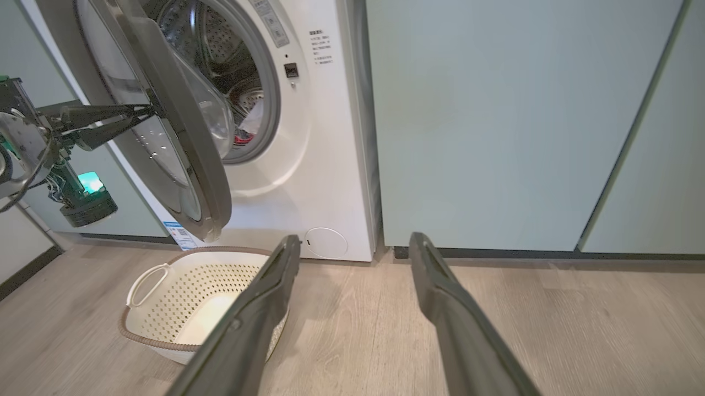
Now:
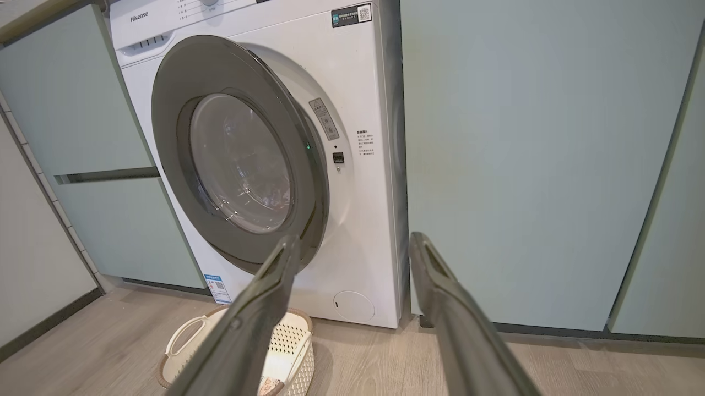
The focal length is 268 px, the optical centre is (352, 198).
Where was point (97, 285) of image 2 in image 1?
[53, 243]
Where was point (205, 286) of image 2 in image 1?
[167, 234]
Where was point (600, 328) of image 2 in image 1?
[571, 248]
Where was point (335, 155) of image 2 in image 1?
[287, 67]
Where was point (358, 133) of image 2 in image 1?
[311, 34]
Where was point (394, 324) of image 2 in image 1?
[369, 258]
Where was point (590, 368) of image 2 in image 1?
[558, 286]
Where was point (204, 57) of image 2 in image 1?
out of view
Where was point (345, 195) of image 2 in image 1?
[304, 120]
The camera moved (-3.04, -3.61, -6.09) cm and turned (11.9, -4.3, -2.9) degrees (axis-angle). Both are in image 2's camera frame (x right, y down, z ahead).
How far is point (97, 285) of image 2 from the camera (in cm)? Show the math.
Same point in image 1: (53, 243)
Lens distortion: too large to triangulate
Depth by eye ≈ 107.8 cm
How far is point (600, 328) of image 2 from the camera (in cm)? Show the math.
Same point in image 1: (571, 248)
Lens distortion: too large to triangulate
Depth by eye ≈ 55.0 cm
